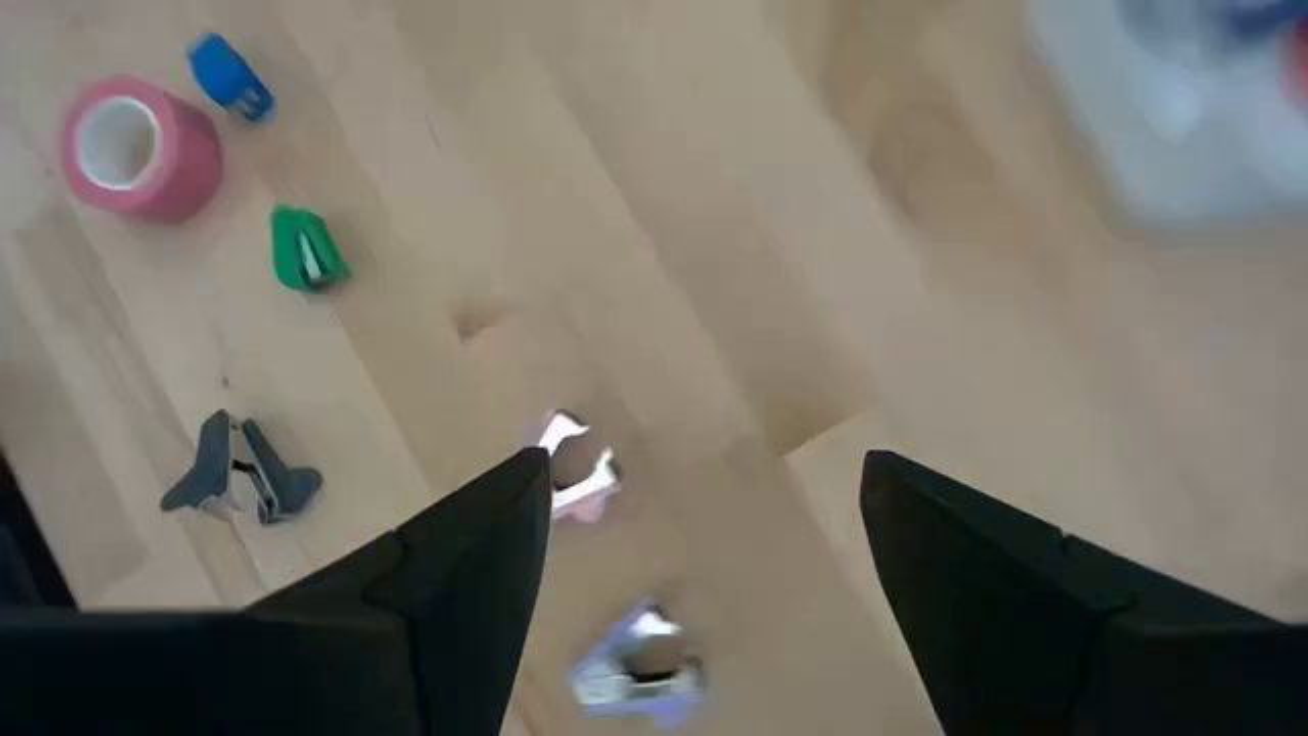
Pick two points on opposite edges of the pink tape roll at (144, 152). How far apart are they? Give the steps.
True size ≈ 5.9 cm
Edges: (122, 213), (162, 90)
Size in pixels = √((162 - 122)² + (213 - 90)²) = 129 px
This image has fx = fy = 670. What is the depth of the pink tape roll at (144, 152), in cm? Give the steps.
Depth = focal length × true size / size in pixels = 670 × 5.9 / 129 = 30.6 cm
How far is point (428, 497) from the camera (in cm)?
29.9
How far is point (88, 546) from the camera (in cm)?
32.2
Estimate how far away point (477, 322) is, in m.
0.30
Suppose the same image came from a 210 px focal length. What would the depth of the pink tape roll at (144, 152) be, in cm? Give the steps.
Depth = focal length × true size / size in pixels = 210 × 5.9 / 129 = 9.6 cm
